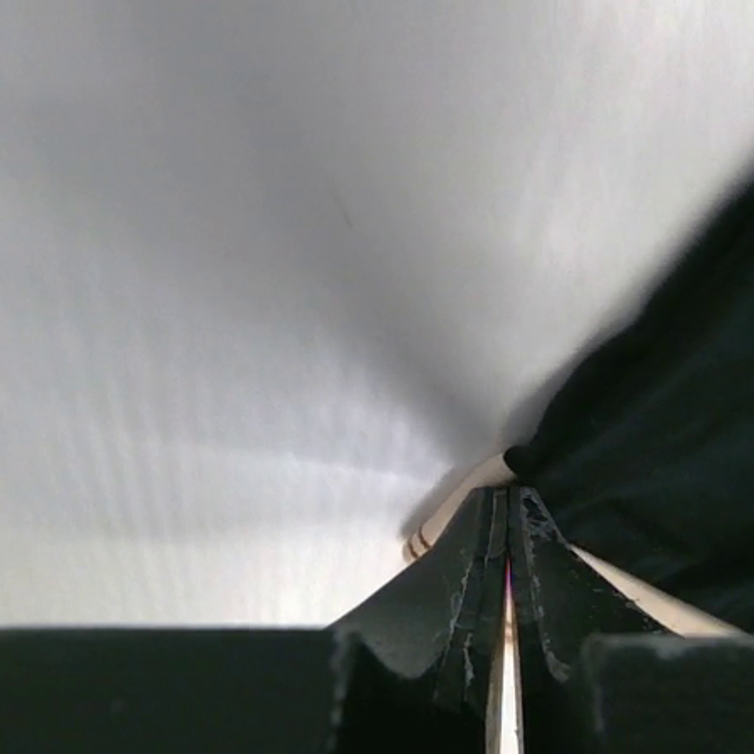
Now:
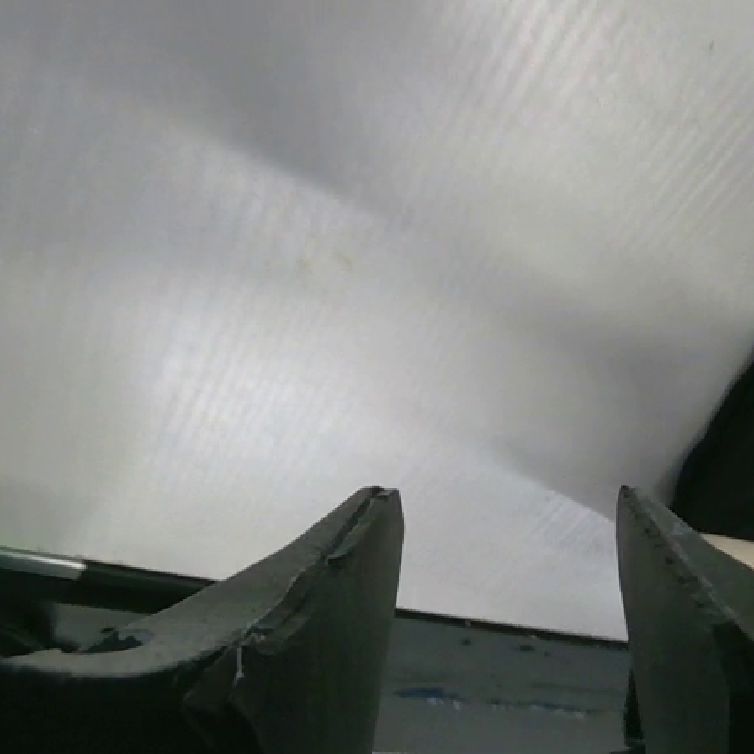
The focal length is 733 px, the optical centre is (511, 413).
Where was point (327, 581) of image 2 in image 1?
on the gripper
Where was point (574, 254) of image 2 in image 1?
[350, 506]
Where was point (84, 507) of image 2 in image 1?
out of view
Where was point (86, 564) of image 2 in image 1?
out of view
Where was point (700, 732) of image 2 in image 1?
on the gripper
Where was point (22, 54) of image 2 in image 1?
out of view
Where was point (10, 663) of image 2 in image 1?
on the gripper
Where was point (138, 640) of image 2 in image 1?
on the gripper
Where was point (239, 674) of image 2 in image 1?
on the gripper
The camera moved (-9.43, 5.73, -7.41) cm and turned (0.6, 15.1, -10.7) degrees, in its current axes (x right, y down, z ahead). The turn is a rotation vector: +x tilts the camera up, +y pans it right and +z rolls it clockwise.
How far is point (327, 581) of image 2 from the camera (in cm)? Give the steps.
In image 1: it moves with the camera, so can't triangulate
Estimated depth: about 9.4 cm
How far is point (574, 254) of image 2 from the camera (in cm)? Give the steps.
In image 1: (350, 506)
Lens distortion: small
Without the rotation = (350, 506) rotated by (-0.6, -15.1, 10.7) degrees = (113, 470)
Parallax in x = 113 - 574 = -461 px
Pixels from centre = 113 - 511 = -398 px
Depth = (focal length * move right - pixels from centre * move ahead) / parallax = (733 * (-9.43) - (-398) * (-7.41)) / (-461) = (-6912.19 - 2949.18) / (-461) = -9861.37 / (-461) = 21.4 cm
